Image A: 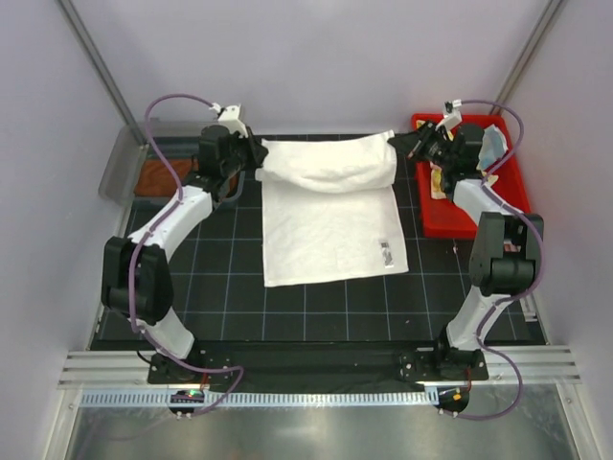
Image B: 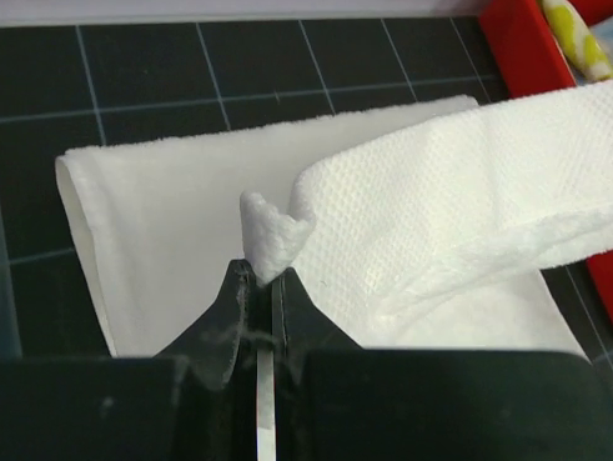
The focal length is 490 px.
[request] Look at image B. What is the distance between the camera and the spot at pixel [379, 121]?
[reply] 48.1 centimetres
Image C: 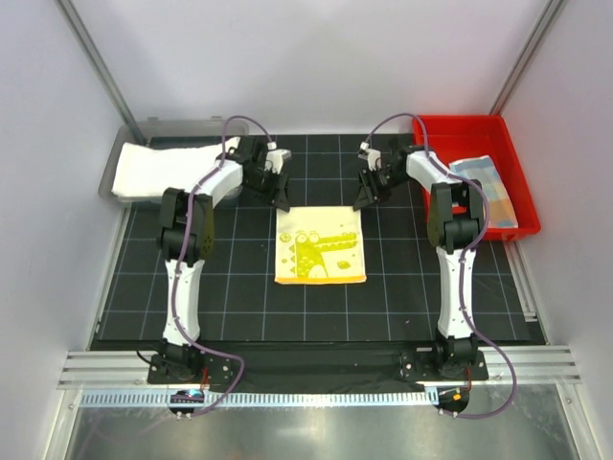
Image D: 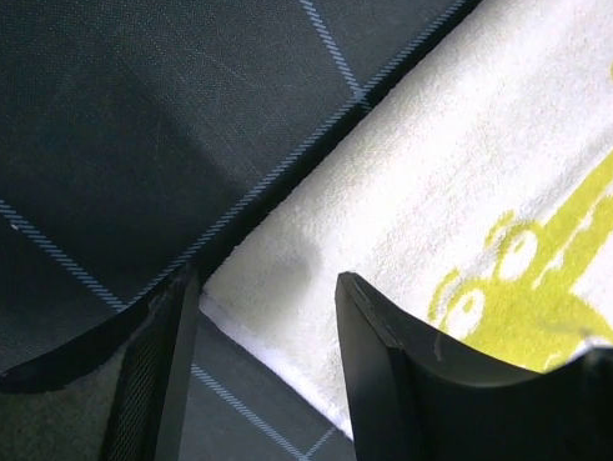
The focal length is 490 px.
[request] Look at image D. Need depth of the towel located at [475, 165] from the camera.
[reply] 19.6 centimetres
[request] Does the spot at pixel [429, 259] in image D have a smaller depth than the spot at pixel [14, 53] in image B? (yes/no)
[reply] yes
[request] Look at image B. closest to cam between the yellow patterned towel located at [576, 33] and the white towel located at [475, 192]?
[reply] the white towel
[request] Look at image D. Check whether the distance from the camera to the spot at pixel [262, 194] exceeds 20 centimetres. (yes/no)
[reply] no
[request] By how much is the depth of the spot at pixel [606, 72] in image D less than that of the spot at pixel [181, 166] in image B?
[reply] 16.3 centimetres
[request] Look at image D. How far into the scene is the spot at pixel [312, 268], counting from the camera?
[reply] 17.7 centimetres
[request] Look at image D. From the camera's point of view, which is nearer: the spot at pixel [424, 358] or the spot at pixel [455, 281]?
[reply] the spot at pixel [424, 358]
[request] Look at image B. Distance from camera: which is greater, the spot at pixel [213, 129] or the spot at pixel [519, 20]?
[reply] the spot at pixel [519, 20]
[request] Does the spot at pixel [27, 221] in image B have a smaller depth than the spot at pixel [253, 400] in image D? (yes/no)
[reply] no
